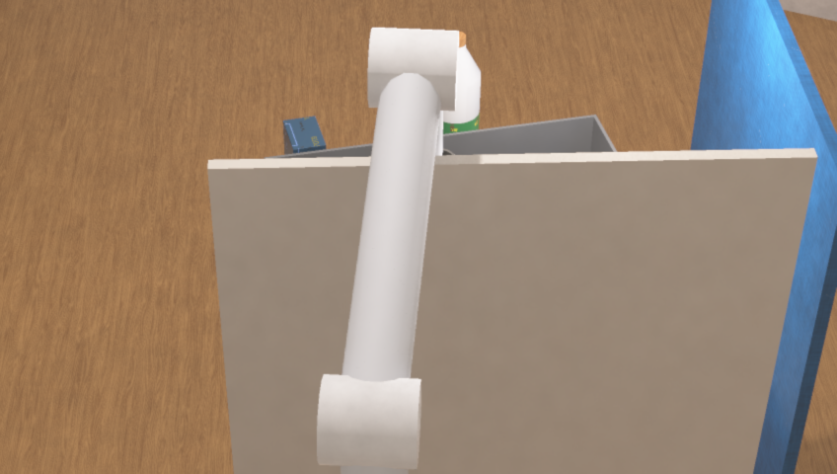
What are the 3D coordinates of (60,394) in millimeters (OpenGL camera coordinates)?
(-858, -377, -3881)

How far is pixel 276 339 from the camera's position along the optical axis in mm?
2264

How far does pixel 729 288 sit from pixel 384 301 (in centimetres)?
61.3

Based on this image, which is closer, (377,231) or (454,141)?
(377,231)

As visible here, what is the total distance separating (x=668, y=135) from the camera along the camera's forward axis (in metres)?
4.750

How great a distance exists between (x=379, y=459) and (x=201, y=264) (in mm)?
2540

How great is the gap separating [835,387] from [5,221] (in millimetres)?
2223

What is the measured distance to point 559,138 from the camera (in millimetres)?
2903

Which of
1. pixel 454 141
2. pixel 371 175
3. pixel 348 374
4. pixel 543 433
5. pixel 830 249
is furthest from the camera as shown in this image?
pixel 454 141

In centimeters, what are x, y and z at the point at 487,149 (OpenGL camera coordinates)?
(12.2, 15.5, -288.0)

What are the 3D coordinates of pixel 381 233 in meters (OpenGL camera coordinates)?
(-0.043, 0.004, -1.900)

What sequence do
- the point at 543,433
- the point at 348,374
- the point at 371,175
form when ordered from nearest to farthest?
the point at 348,374
the point at 371,175
the point at 543,433

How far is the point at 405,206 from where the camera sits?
6.295ft

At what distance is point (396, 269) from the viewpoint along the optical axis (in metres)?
1.876

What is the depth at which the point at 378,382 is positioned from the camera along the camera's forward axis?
180.2 cm

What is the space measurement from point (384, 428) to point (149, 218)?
9.007ft

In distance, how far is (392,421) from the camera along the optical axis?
5.812 feet

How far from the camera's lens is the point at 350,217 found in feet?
7.005

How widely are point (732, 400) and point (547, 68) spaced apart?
9.019 ft

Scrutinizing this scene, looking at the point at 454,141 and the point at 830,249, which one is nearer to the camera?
the point at 830,249

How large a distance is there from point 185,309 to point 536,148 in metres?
1.503

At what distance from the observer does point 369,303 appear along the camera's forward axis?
1856 mm

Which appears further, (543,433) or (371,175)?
(543,433)
